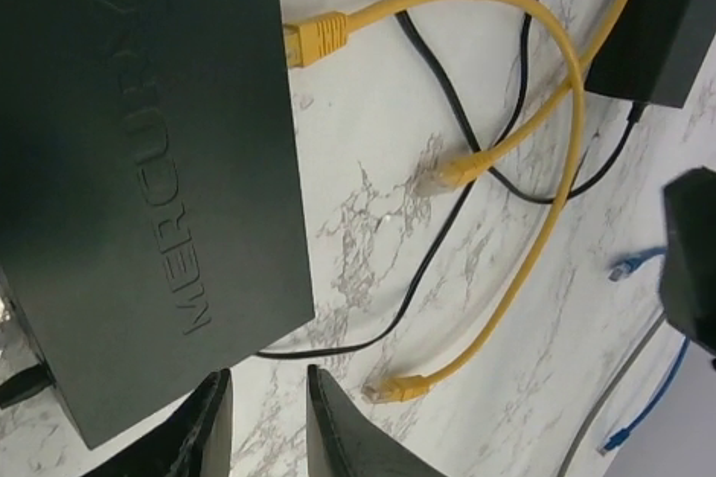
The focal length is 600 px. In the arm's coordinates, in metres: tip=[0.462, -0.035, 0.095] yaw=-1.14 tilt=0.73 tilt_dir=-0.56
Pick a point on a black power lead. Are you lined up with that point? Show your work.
Black power lead: at (5, 392)
Spot straight below the gripper: (159, 295)
Gap right in the picture ≈ -0.049 m
Gap up in the picture ≈ -0.023 m
Picture right, in the arm's axes = (cos(yaw), sin(yaw)) = (cos(-1.14), sin(-1.14)) = (0.418, -0.909)
Picture up, in the arm's axes = (-sin(yaw), cos(yaw)) = (0.909, 0.418)
Move = gap right × picture right + gap up × picture up = -0.049 × (0.418, -0.909) + (-0.023) × (0.909, 0.418) = (-0.041, 0.035) m
Target = tip + move = (0.462, -0.035) + (-0.041, 0.035) = (0.421, 0.000) m
Length of the move = √((-0.041)² + 0.035²) = 0.054 m
Lined up (within 0.02 m)? 0.054 ≥ 0.02, so no
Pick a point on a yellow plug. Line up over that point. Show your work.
Yellow plug: at (313, 41)
Spot straight below the gripper: (159, 295)
Gap right in the picture ≈ 0.066 m
Gap up in the picture ≈ 0.070 m
Picture right, in the arm's axes = (cos(yaw), sin(yaw)) = (cos(-1.14), sin(-1.14)) = (0.418, -0.909)
Picture up, in the arm's axes = (-sin(yaw), cos(yaw)) = (0.909, 0.418)
Move = gap right × picture right + gap up × picture up = 0.066 × (0.418, -0.909) + 0.070 × (0.909, 0.418) = (0.091, -0.031) m
Target = tip + move = (0.462, -0.035) + (0.091, -0.031) = (0.553, -0.066) m
Length of the move = √(0.091² + (-0.031)²) = 0.096 m
Lined up before the move (within 0.02 m)? 0.096 ≥ 0.02, so no
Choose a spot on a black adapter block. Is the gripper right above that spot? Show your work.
Black adapter block: at (675, 14)
Spot straight below the gripper: (159, 295)
Gap right in the picture ≈ 0.301 m
Gap up in the picture ≈ 0.072 m
Picture right, in the arm's axes = (cos(yaw), sin(yaw)) = (cos(-1.14), sin(-1.14)) = (0.418, -0.909)
Picture up, in the arm's axes = (-sin(yaw), cos(yaw)) = (0.909, 0.418)
Move = gap right × picture right + gap up × picture up = 0.301 × (0.418, -0.909) + 0.072 × (0.909, 0.418) = (0.191, -0.244) m
Target = tip + move = (0.462, -0.035) + (0.191, -0.244) = (0.653, -0.279) m
Length of the move = √(0.191² + (-0.244)²) = 0.310 m
Lined up (within 0.02 m)? 0.310 ≥ 0.02, so no
